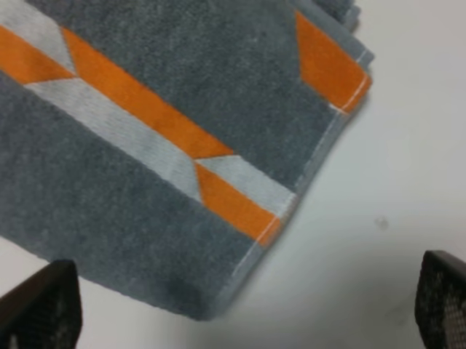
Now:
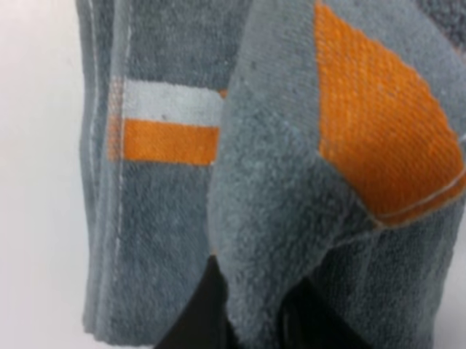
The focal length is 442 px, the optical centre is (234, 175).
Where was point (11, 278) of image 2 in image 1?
out of view
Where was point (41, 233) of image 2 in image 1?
out of view
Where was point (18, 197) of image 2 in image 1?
out of view
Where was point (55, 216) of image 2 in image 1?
out of view
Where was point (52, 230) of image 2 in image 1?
out of view
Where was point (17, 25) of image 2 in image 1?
out of view
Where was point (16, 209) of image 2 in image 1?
out of view
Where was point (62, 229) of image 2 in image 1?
out of view
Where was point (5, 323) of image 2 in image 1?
out of view
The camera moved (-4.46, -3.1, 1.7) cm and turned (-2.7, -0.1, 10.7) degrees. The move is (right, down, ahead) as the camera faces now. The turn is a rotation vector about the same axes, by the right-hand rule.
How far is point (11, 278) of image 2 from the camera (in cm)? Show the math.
Same point in image 1: out of view, so can't triangulate
Depth by eye: about 18.7 cm
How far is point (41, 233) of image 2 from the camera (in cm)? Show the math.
Same point in image 1: out of view, so can't triangulate
Depth by eye: about 18.3 cm
